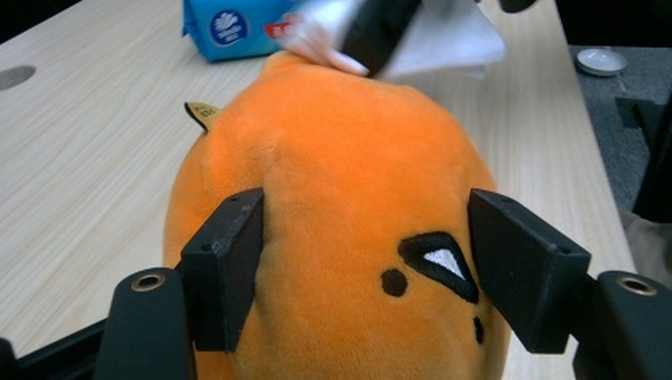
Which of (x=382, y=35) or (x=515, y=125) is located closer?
(x=382, y=35)

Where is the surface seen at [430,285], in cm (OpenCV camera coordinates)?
(2.0, 2.1, 7.4)

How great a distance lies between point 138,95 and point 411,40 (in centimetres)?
26.3

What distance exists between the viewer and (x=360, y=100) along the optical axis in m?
0.095

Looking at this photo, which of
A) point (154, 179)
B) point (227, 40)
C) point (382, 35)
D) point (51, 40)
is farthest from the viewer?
point (51, 40)

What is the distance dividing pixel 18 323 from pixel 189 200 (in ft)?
0.496

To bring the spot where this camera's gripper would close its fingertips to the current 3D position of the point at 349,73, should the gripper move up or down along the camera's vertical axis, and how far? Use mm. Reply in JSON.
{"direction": "up", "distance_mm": 50}

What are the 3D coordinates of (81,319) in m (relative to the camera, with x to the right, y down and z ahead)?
(-0.125, 0.064, 0.168)

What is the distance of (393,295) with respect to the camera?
73 millimetres

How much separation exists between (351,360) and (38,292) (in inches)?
7.66

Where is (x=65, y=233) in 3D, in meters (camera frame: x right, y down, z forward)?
(-0.162, 0.026, 0.204)

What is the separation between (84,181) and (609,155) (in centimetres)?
127.9

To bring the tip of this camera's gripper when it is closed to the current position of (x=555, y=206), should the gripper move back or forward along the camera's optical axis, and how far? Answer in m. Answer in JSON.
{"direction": "forward", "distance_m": 0.075}

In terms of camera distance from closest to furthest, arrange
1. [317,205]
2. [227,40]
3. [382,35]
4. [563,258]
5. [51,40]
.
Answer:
[563,258], [317,205], [382,35], [227,40], [51,40]

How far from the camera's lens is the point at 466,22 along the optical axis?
141 mm

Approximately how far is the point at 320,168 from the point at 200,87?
0.255 metres

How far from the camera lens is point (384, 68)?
0.129 m

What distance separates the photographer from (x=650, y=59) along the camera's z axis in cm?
131.3

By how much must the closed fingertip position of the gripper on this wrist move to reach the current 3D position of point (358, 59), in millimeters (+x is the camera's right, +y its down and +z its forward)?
(-1, -54, 8)

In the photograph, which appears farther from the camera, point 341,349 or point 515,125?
point 515,125

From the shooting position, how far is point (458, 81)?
0.271 metres

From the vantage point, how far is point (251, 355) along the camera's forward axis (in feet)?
0.256

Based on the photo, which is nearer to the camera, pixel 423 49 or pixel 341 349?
pixel 341 349

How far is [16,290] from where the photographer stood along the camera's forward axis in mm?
182

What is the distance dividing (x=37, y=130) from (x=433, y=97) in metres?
0.318

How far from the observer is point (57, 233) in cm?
20.4

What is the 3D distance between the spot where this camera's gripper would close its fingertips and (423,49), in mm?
71
